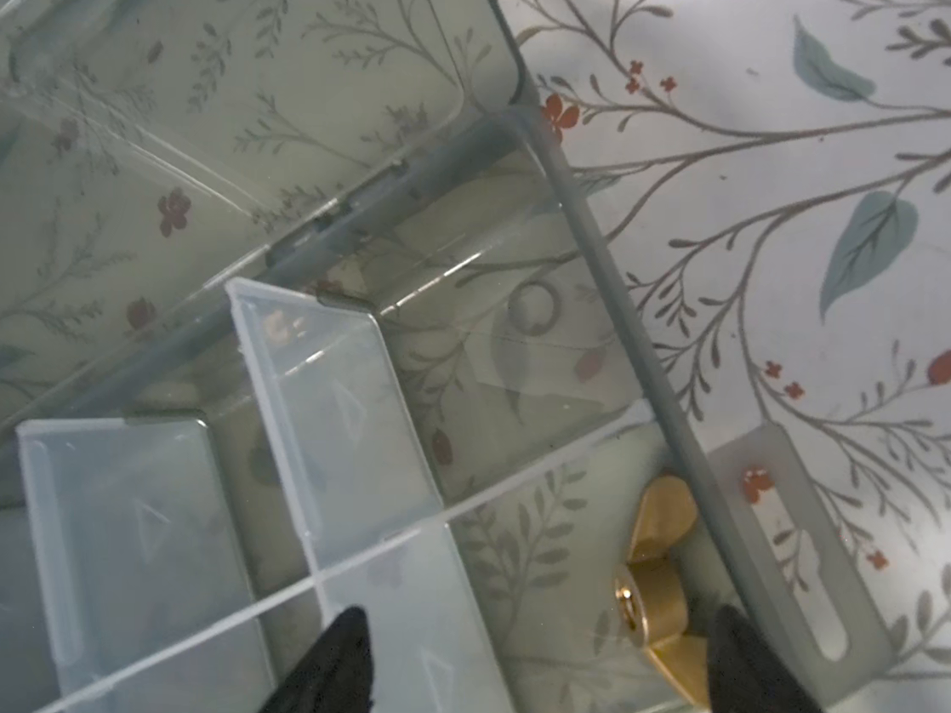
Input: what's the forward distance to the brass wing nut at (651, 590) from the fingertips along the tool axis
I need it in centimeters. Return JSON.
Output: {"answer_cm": 2.8}
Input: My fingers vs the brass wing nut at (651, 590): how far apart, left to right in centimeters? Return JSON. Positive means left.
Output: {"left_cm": -2.4}
